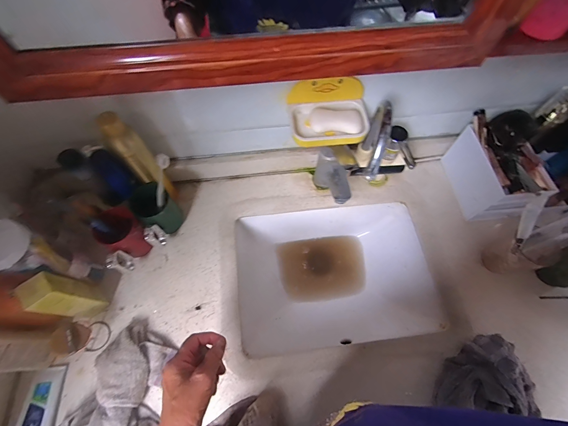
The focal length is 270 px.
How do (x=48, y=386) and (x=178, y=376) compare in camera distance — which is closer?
(x=178, y=376)

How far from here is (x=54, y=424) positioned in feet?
1.43

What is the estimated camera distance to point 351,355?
19.31 inches

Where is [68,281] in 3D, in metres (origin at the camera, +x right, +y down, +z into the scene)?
(-0.354, 0.112, 0.450)

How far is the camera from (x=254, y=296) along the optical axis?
24.98 inches

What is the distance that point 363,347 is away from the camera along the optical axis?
0.50 m

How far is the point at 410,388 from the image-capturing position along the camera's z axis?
469 mm

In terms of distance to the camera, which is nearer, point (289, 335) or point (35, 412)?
point (35, 412)

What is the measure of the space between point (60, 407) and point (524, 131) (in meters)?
0.98

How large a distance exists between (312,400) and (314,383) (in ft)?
0.08

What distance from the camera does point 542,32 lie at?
319 mm

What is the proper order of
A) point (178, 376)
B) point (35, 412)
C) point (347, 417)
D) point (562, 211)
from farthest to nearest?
point (562, 211), point (35, 412), point (178, 376), point (347, 417)

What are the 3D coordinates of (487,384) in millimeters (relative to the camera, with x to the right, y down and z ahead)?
(326, 274, 429)

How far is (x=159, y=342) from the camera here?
19.35 inches

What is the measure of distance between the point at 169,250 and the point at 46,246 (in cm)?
19.6

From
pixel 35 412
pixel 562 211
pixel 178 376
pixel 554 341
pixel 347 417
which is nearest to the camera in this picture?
pixel 347 417

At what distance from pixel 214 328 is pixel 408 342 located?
0.36m

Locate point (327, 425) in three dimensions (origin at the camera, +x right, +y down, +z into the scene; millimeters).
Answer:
(50, 243, 308)

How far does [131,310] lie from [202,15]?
663 mm

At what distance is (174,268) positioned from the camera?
55.8 centimetres

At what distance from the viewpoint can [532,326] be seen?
514 mm

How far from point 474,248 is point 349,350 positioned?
34.7cm

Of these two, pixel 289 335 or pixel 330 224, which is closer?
pixel 289 335
